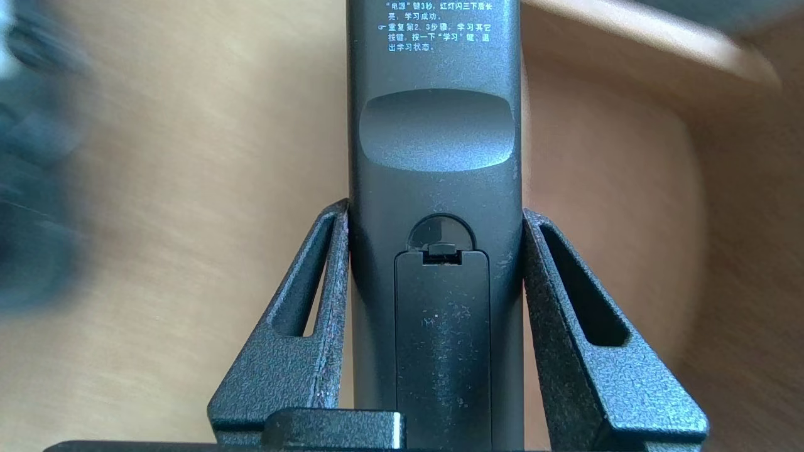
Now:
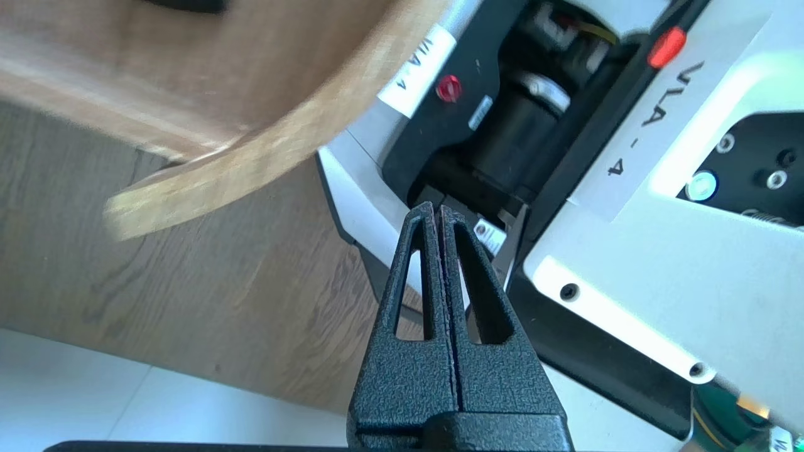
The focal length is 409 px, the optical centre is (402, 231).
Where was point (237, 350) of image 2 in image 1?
out of view
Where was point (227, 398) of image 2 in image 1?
out of view
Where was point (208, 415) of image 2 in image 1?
out of view
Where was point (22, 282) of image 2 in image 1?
out of view
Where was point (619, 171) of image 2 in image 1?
out of view
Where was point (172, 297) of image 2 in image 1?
out of view
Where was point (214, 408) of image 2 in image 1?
out of view
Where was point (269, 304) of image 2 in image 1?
out of view
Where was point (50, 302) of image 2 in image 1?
out of view
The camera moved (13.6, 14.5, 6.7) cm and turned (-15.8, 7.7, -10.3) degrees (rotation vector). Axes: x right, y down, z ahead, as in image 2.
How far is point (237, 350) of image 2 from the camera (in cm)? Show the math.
Same point in image 1: out of view, so can't triangulate
Depth ≈ 85.4 cm
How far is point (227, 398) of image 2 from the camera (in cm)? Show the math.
Same point in image 1: out of view, so can't triangulate
Depth ≈ 85.0 cm
